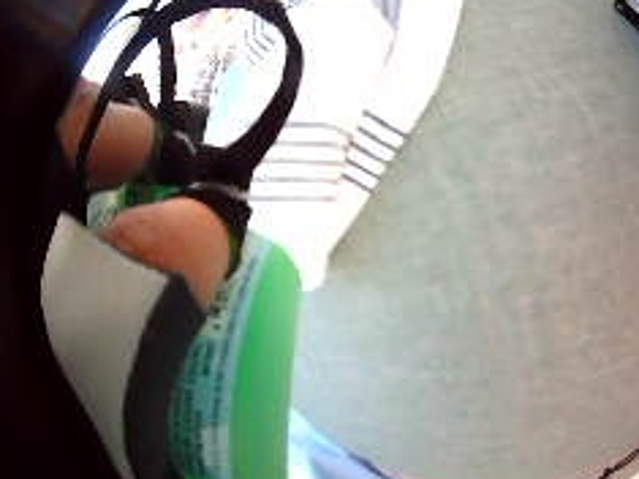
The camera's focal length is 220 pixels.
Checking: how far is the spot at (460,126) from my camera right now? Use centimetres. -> around 11.1 centimetres
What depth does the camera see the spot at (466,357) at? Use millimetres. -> around 119 millimetres
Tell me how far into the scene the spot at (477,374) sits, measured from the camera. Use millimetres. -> around 114 millimetres
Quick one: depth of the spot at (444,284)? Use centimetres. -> around 12.9 centimetres
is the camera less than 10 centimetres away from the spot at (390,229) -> no
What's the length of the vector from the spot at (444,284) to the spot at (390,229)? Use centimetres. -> around 5.4 centimetres
